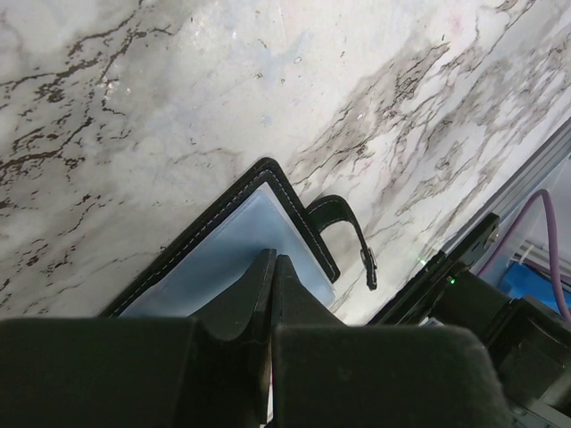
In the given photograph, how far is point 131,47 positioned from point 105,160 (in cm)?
2.9

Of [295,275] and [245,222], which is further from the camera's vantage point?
[245,222]

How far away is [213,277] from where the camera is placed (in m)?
0.14

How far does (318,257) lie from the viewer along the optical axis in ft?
0.58

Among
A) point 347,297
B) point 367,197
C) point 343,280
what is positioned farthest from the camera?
point 347,297

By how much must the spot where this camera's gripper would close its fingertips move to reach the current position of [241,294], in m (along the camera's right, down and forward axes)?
(-0.006, 0.002, -0.054)

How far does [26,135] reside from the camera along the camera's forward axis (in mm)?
78

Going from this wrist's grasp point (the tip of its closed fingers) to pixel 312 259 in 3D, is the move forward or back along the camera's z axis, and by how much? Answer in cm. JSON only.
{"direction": "forward", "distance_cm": 2.5}

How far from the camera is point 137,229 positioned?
109mm

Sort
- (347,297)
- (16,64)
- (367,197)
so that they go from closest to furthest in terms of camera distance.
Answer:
1. (16,64)
2. (367,197)
3. (347,297)

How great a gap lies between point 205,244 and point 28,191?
57 millimetres

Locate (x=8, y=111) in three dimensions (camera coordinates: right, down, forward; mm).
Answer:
(-60, -23, 74)

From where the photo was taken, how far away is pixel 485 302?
0.34 m

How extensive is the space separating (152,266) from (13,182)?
0.05m

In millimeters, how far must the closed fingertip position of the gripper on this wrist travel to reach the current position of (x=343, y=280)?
89

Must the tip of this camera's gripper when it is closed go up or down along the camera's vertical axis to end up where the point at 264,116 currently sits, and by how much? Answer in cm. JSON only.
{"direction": "up", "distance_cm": 5.3}

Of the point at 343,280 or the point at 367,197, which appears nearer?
the point at 367,197

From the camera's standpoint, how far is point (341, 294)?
0.774 ft

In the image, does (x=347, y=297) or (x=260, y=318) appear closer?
(x=260, y=318)

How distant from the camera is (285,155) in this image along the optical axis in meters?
0.13

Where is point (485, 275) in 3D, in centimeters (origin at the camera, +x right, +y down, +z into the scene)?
(31.0, 8.9, 54.4)

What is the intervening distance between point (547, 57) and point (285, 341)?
32.6 centimetres

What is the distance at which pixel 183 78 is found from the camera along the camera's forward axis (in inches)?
3.71

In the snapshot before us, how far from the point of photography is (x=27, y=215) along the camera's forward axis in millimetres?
86

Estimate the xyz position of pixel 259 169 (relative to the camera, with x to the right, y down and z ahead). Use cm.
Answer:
(-1.0, -1.8, 12.7)

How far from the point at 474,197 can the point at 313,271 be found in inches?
8.43
